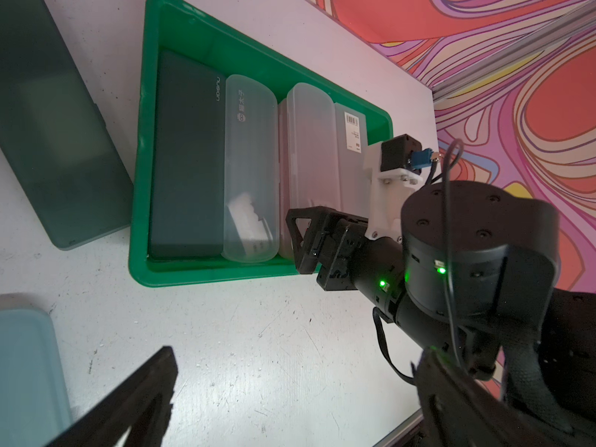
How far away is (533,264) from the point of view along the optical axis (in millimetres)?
116

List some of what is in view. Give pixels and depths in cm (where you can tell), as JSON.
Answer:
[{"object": "clear pencil case", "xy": [310, 146]}, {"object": "dark green case", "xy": [34, 124], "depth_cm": 19.3}, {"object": "green storage box", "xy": [142, 155], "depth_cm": 19.9}]

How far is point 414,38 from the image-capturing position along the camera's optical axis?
1.850 ft

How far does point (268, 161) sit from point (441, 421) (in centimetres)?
28.5

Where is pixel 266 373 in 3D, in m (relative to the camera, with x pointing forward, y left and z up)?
(0.310, 0.038, -0.172)

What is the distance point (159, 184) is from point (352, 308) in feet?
1.074

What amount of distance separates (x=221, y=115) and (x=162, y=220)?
128 mm

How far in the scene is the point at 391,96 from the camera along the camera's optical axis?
22.32 inches

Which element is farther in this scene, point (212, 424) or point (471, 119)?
point (471, 119)

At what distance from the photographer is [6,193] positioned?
19.4 centimetres

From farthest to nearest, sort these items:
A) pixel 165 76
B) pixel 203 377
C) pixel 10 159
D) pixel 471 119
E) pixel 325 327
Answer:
pixel 471 119 > pixel 325 327 > pixel 203 377 > pixel 165 76 > pixel 10 159

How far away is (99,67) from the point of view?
239 millimetres

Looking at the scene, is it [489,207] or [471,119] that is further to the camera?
[471,119]

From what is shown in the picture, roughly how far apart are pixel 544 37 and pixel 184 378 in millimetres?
909

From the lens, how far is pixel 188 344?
261 mm

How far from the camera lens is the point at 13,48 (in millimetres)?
189

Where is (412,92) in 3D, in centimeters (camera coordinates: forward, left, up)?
(63.4, -29.1, 31.2)

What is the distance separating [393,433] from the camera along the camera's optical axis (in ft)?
1.455
